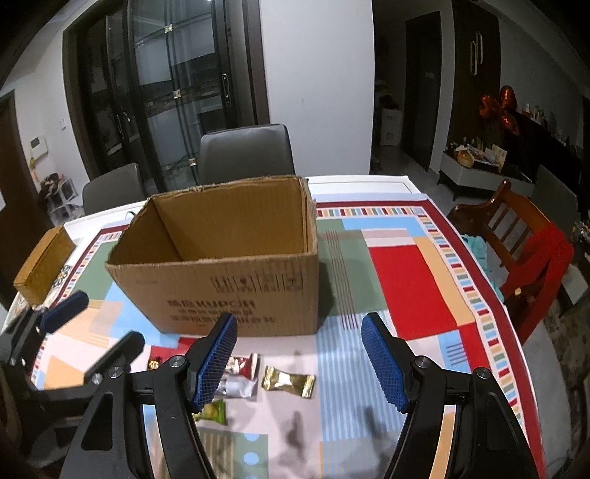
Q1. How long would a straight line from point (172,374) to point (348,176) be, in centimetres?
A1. About 63.8 centimetres.

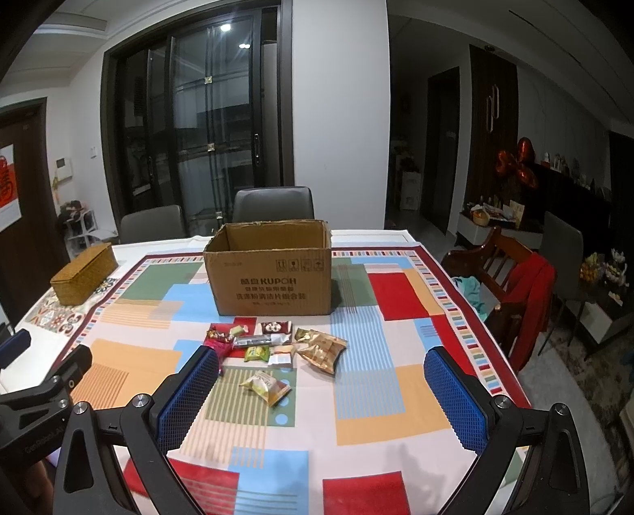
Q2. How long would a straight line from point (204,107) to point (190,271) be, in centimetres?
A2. About 135.0 centimetres.

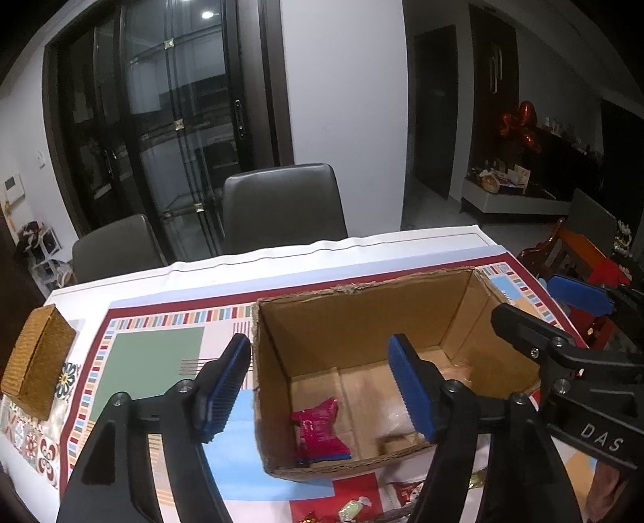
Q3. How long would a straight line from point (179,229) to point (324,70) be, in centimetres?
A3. About 123.8 centimetres.

